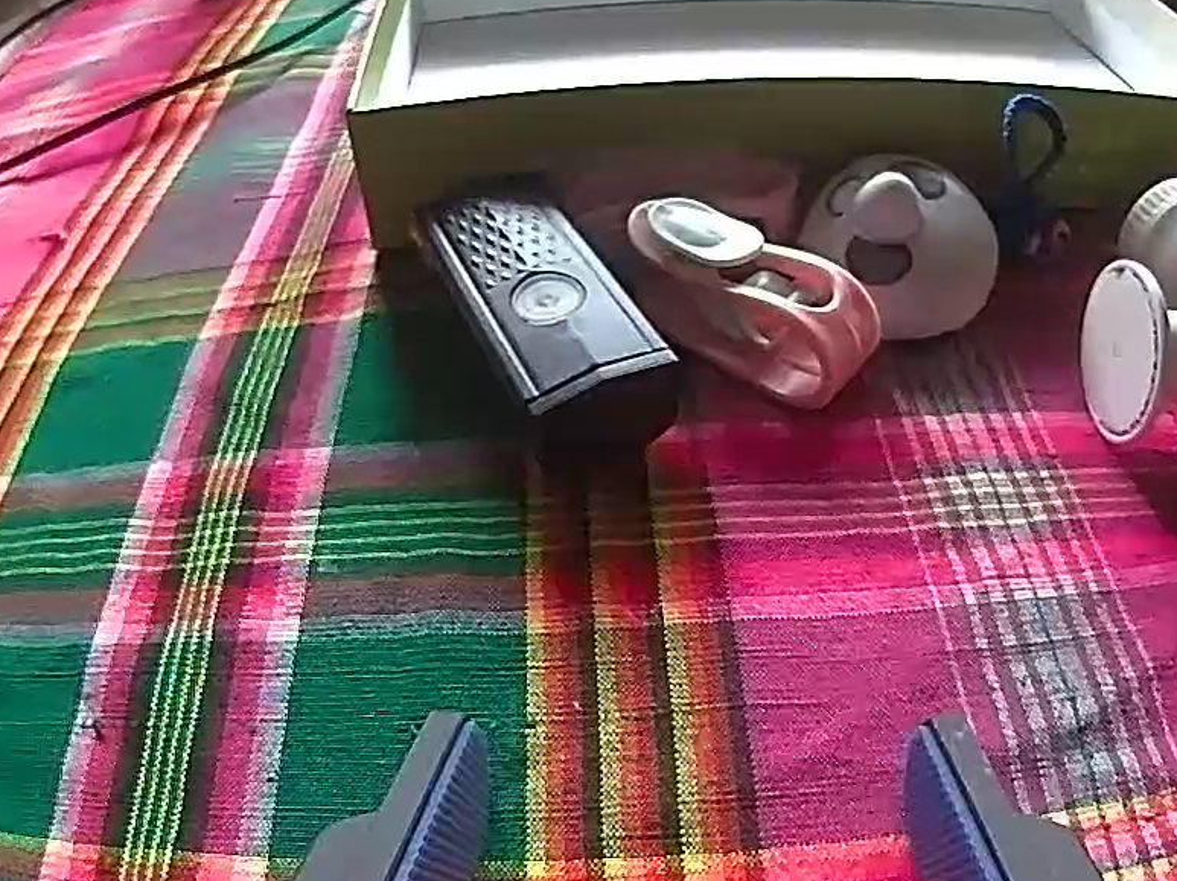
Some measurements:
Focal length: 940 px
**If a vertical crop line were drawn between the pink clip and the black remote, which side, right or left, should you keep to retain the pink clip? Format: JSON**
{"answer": "right"}

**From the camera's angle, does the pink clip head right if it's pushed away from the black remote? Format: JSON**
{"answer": "yes"}

